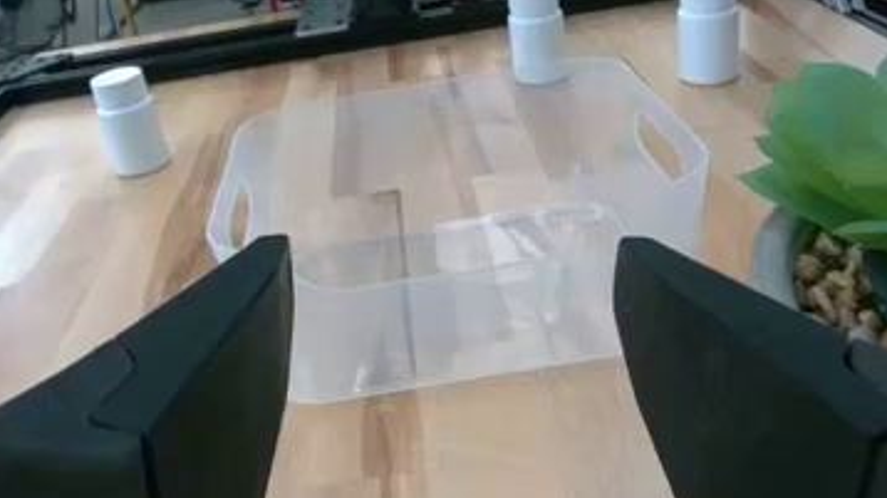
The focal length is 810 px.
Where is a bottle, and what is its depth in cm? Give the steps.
Position in the image: (125, 102)
Endpoints: (113, 69), (144, 173)
Span in the image = √((144 - 113)² + (173 - 69)²) = 109 px
Physical span ≈ 8.3 cm
Distance from the camera = focal length × physical span / span in the image = 810 × 8.3 / 109 = 61.7 cm
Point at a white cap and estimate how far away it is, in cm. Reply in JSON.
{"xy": [704, 3], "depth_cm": 62.7}
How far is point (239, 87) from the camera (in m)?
0.770
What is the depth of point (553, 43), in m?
0.615
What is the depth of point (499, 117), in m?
0.557
